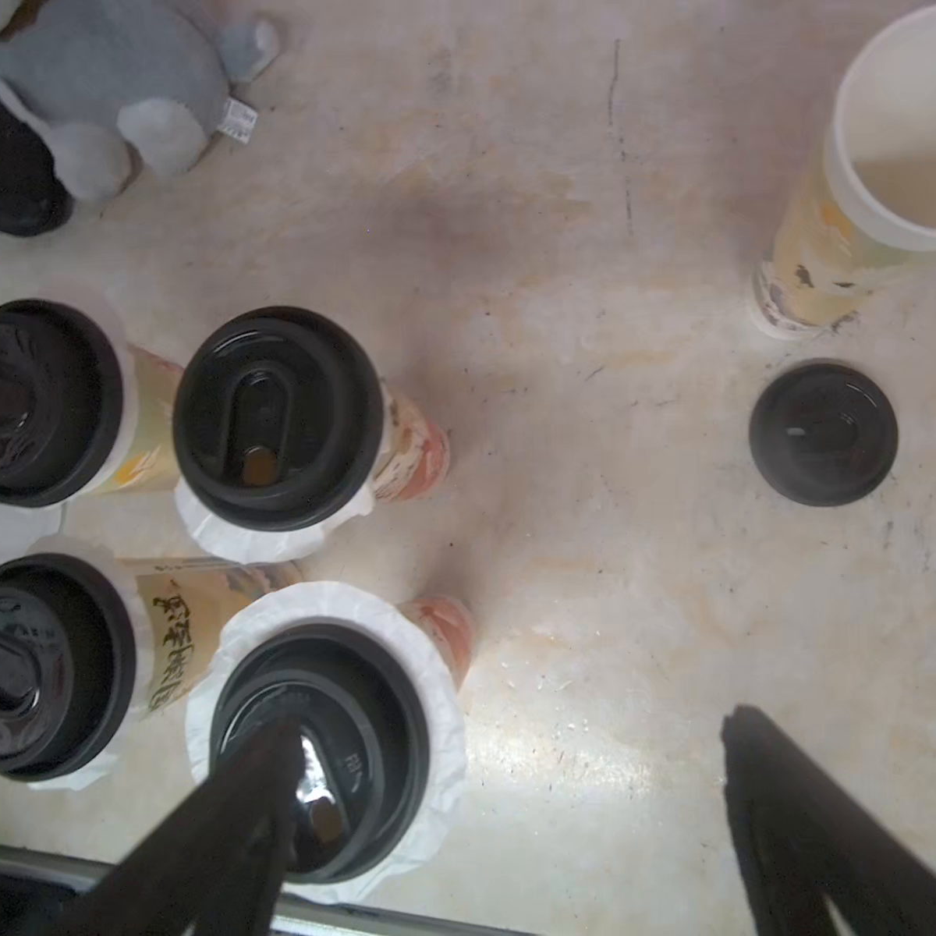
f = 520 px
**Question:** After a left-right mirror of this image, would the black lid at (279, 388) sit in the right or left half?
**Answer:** right

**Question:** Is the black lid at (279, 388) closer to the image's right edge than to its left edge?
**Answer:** no

